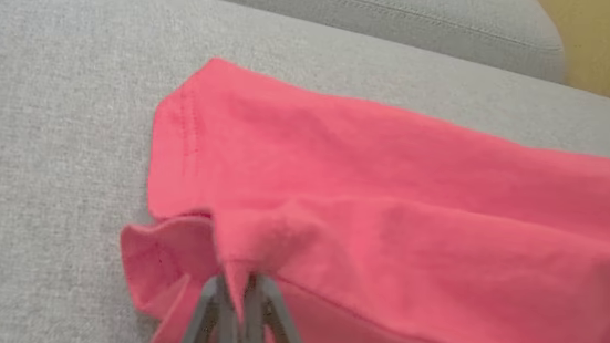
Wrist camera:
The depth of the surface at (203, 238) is 13.4 cm.
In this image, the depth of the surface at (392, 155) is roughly 20.3 cm.
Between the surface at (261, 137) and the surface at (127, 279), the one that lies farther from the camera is the surface at (261, 137).
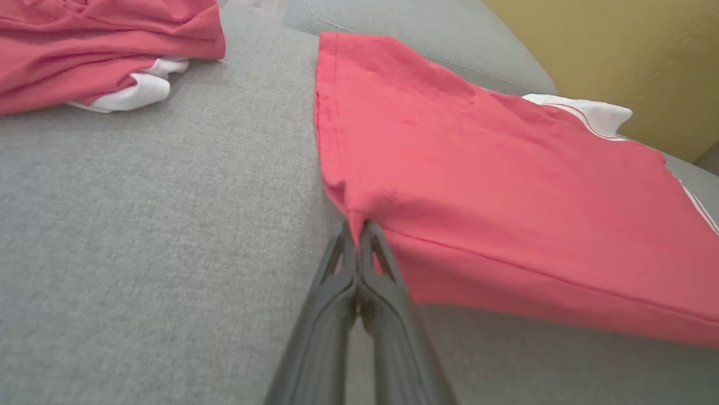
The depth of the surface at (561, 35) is 77.3 cm.
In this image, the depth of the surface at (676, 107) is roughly 61.2 cm.
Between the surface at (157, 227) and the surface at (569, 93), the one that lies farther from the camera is the surface at (569, 93).
